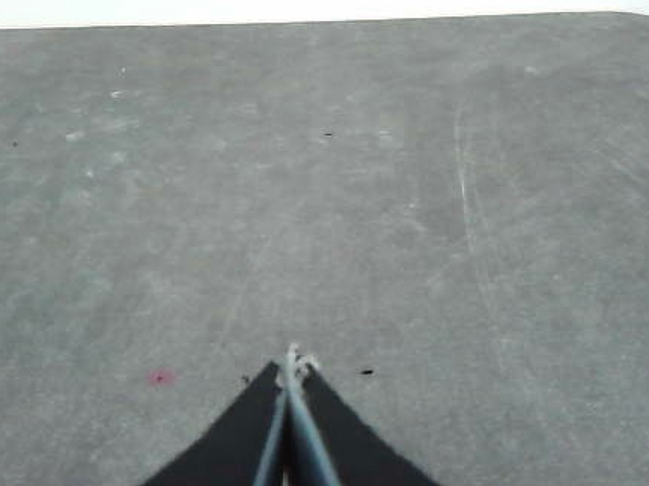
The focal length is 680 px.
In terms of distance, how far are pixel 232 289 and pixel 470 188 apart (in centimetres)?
17.0

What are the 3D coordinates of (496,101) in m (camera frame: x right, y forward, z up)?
(0.134, 0.538, 0.111)

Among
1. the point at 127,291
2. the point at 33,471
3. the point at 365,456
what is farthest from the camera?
the point at 127,291

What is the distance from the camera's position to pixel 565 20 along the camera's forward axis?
71.8cm

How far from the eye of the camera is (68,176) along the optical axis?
1.424 feet

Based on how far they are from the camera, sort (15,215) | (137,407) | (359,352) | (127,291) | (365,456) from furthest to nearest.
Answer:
(15,215)
(127,291)
(359,352)
(137,407)
(365,456)

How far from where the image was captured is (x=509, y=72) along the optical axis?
589 millimetres

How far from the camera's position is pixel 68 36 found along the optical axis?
67.8cm

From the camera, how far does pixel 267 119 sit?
20.12 inches

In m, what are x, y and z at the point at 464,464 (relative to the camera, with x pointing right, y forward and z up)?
(0.052, 0.254, -0.082)

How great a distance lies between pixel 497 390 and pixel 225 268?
0.490 ft

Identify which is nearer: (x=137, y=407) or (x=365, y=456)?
(x=365, y=456)

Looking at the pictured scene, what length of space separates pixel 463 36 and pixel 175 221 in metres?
0.408

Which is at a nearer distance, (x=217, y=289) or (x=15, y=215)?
(x=217, y=289)

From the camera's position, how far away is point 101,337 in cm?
30.7

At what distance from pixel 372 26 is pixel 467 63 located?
0.462 feet

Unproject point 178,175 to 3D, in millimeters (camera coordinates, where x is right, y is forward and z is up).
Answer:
(-95, 438, 44)

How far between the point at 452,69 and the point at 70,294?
39.6 centimetres

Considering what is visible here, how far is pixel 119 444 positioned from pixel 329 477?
194 mm

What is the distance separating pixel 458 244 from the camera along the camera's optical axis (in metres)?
0.373

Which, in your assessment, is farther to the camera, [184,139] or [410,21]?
[410,21]

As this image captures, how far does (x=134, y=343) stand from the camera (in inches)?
12.00

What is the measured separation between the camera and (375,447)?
95 millimetres
